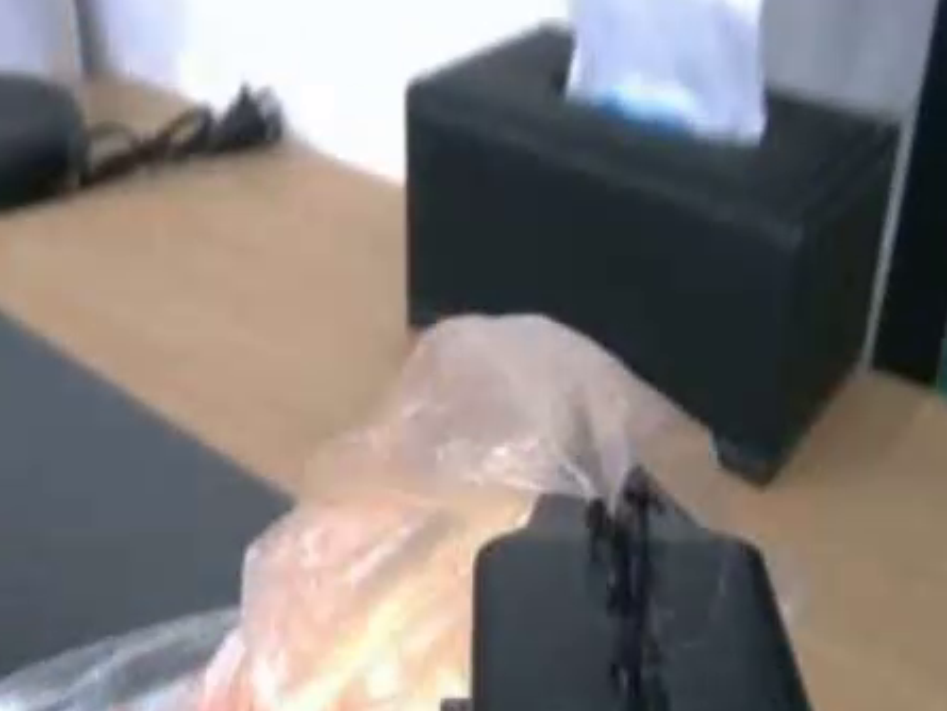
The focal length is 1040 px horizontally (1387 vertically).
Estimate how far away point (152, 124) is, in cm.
73.3
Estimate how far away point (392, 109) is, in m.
0.675
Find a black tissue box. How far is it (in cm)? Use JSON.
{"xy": [720, 262], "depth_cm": 42.5}
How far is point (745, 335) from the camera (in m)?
0.430
